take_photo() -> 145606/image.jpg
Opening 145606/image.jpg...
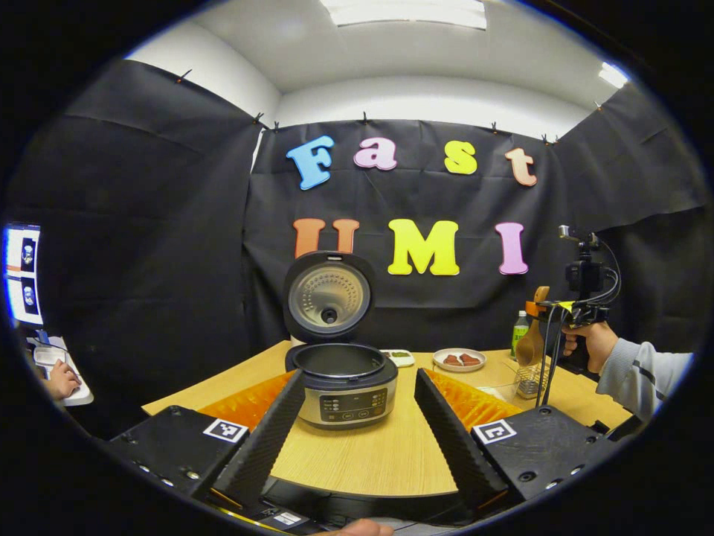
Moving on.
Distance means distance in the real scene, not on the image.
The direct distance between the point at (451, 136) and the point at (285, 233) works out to 108.1 centimeters.
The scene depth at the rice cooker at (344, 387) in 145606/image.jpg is 35.0 centimeters.
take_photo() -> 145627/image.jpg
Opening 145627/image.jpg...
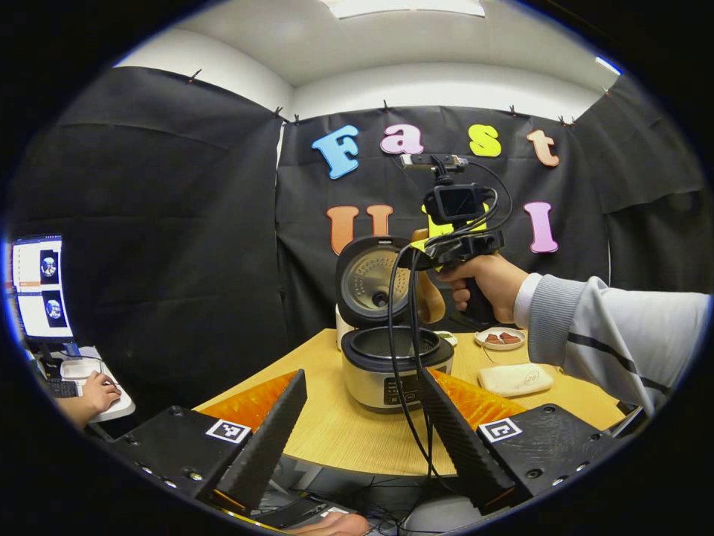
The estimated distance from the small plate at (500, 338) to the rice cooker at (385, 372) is 58.1 centimeters.
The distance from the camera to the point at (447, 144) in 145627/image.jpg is 98.1 centimeters.
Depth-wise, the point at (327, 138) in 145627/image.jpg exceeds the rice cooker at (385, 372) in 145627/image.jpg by 73.4 centimeters.
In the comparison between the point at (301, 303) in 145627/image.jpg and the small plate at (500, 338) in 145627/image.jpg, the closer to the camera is the small plate at (500, 338) in 145627/image.jpg.
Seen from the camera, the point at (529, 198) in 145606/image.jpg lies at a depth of 96.8 centimeters.
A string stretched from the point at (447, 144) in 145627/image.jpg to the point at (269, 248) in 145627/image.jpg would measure 106.5 centimeters.
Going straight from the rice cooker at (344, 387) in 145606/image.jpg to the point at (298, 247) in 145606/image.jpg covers 84.7 centimeters.
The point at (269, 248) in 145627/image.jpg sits 109.8 centimeters from the camera.
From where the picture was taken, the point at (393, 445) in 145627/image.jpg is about 28.4 centimeters away.
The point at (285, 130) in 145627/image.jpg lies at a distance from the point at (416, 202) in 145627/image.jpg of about 91.9 centimeters.
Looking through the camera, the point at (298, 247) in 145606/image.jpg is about 108.6 centimeters away.
